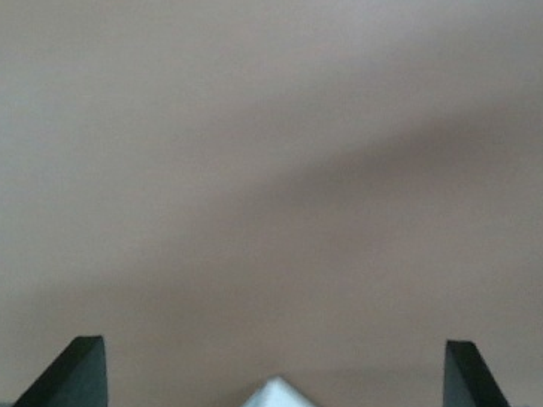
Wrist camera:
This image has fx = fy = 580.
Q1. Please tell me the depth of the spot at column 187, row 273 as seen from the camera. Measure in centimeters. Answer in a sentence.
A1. The depth is 59.4 cm.

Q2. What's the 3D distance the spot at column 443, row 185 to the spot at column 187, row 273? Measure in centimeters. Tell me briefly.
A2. Looks like 26.7 cm.

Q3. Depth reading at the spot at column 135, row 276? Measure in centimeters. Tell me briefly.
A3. About 61.0 cm from the camera.

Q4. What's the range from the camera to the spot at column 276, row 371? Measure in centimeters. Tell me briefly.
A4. About 61.0 cm from the camera.

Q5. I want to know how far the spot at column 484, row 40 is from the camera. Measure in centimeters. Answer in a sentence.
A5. It's roughly 44.7 cm from the lens.

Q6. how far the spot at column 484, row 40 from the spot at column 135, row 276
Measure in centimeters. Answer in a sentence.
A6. I'd say 40.6 cm.

